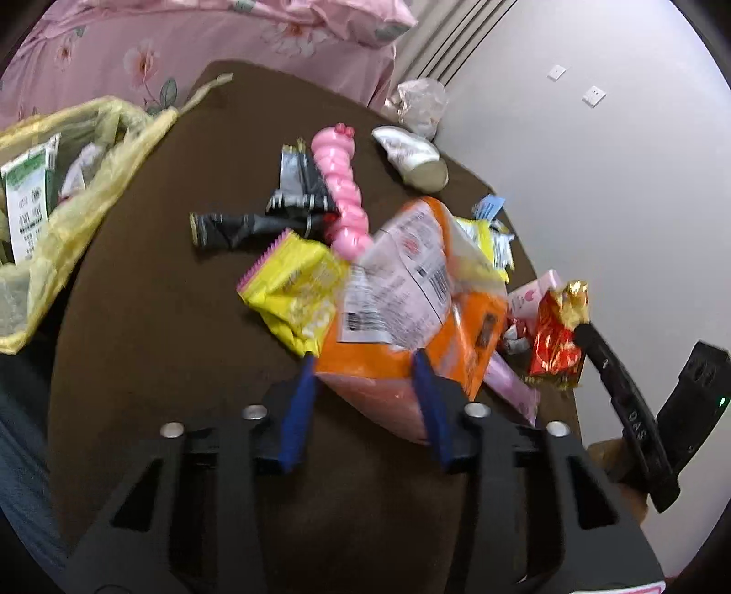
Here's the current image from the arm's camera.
point [342, 424] depth from viewpoint: 5.3 inches
point [207, 236] depth from viewpoint: 5.1 inches
point [447, 136] depth from viewpoint: 61.8 inches
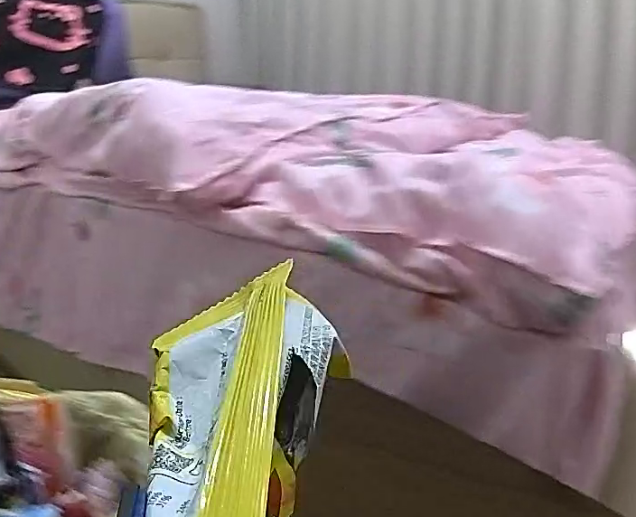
point [363, 46] depth from viewpoint: 98.5 inches
point [422, 70] depth from viewpoint: 93.8 inches
point [216, 35] depth from viewpoint: 107.1 inches
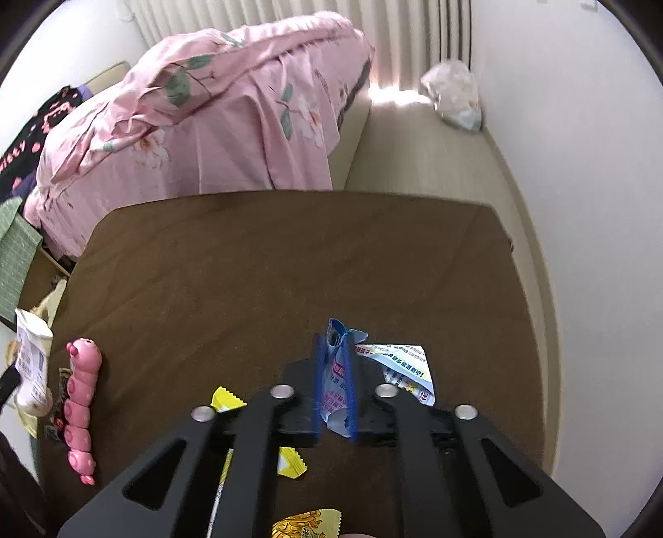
point [444, 138] depth from viewpoint: 45.6 inches
point [491, 412] depth from viewpoint: 5.3 inches
point [354, 381] depth from viewpoint: 3.3 inches
